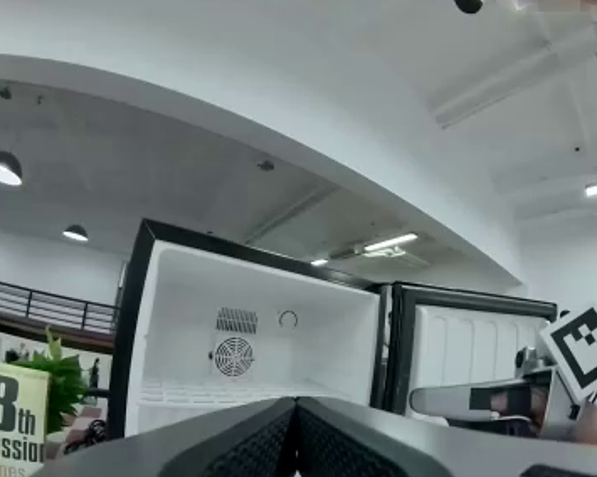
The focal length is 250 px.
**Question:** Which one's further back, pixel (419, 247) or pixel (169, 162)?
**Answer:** pixel (419, 247)

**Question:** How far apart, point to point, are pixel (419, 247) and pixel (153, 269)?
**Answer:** 4.87 m

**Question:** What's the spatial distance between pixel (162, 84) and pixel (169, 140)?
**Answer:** 1.79 m

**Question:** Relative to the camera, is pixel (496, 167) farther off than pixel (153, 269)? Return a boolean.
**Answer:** true

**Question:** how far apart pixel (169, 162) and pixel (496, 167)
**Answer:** 4.26 m

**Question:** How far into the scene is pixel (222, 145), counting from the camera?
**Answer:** 2.75 m

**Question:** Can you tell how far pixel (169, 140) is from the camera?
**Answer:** 2.66 m

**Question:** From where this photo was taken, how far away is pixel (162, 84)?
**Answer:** 1.09 m

